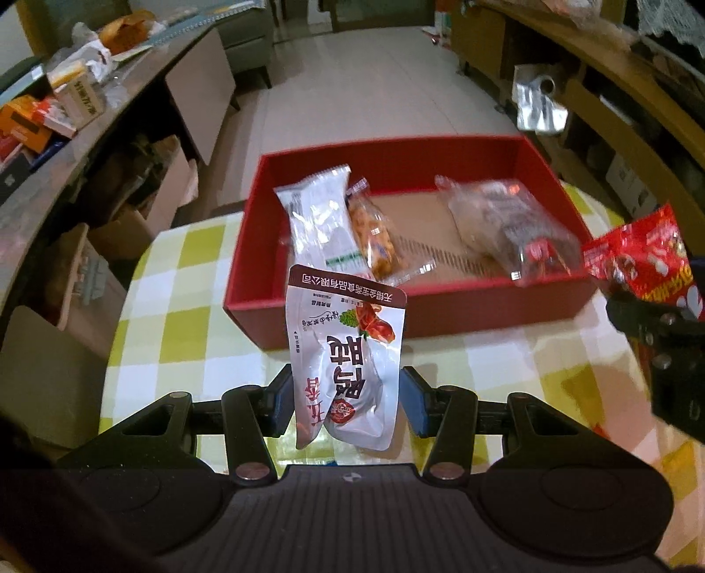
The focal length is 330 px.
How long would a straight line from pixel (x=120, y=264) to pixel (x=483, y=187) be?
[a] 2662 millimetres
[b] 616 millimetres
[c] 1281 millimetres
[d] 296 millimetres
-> b
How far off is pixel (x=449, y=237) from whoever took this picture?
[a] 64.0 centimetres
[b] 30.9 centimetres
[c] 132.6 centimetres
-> b
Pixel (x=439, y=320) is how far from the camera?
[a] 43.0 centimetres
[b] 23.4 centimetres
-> b
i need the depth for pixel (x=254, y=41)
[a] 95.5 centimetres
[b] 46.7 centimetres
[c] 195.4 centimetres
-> a
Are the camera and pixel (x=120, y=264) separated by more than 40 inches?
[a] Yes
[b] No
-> b
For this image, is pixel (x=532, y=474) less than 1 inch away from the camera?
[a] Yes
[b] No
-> b
